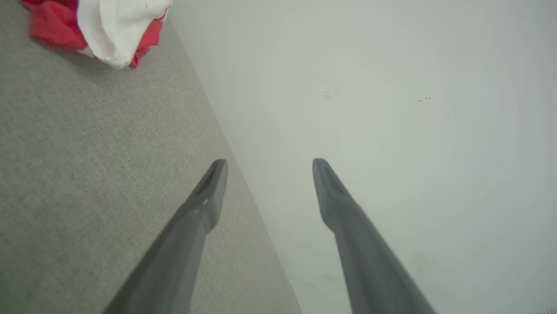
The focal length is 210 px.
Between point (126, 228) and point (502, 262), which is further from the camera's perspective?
point (502, 262)

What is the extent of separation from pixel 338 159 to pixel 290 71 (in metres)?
0.30

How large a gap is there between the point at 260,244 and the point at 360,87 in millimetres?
464

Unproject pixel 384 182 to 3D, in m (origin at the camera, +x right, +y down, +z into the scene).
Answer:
(0.340, 0.101, 0.681)

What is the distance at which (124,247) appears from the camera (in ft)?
0.55

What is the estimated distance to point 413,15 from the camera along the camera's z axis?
1.645 feet

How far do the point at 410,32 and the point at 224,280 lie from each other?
0.66m

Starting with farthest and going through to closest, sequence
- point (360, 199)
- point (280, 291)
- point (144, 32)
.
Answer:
point (360, 199) > point (280, 291) > point (144, 32)

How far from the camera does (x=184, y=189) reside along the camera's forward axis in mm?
253

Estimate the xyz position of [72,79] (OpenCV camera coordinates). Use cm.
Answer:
(-16.4, -5.7, 16.1)

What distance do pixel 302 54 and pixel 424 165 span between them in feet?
1.65

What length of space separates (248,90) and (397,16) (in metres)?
0.41

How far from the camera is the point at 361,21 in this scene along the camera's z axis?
0.51 meters

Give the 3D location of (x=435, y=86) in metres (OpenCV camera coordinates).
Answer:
(0.425, -0.176, 0.562)

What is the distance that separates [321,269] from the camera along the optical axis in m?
0.85

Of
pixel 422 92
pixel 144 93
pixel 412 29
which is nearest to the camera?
pixel 144 93

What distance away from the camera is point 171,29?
0.34 metres

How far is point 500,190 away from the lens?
0.68 metres

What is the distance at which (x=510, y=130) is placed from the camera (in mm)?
598

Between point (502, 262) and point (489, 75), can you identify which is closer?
point (489, 75)

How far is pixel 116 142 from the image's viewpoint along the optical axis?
0.18 m

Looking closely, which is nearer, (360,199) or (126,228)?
(126,228)
